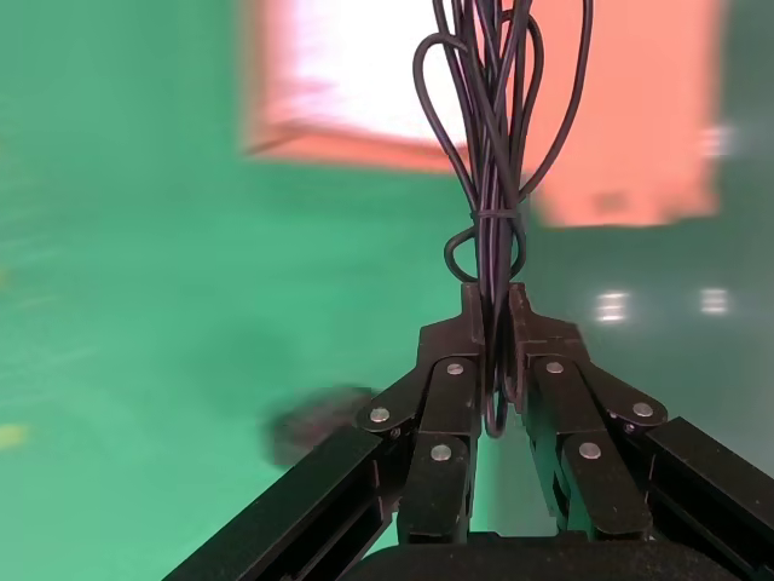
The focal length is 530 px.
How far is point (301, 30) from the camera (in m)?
0.33
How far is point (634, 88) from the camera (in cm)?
44.4
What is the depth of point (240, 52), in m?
0.31
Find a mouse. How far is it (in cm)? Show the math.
Location: (315, 418)
Edge pixels: (264, 447), (351, 386)
Size in the image = sqrt((351 - 264)**2 + (447 - 386)**2) = 106 px
Actual size ~ 7.0 cm
Depth = focal length * actual size / size in the image = 530 * 7.0 / 106 = 35.0 cm
